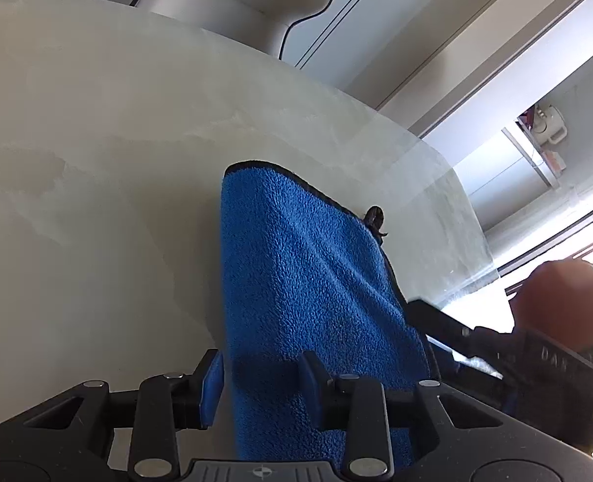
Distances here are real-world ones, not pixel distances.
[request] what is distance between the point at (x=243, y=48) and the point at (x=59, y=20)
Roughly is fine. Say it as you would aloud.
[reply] one hundred eighty-three millimetres
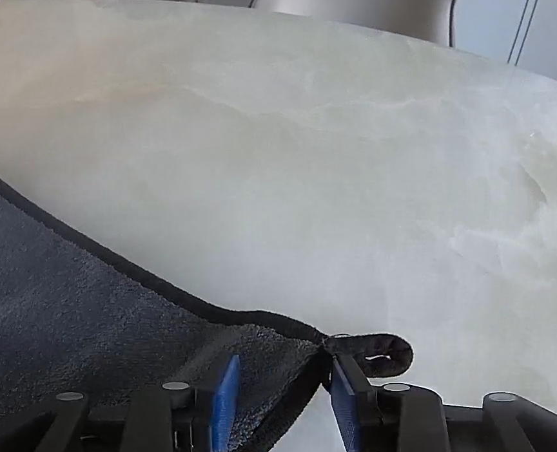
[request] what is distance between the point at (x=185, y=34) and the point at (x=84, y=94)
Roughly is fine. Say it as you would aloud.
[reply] one hundred eight millimetres
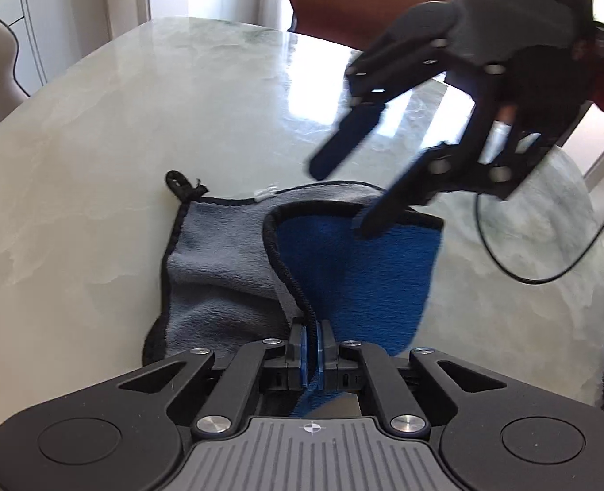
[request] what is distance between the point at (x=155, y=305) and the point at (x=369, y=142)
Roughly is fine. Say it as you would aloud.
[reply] two hundred seventy millimetres
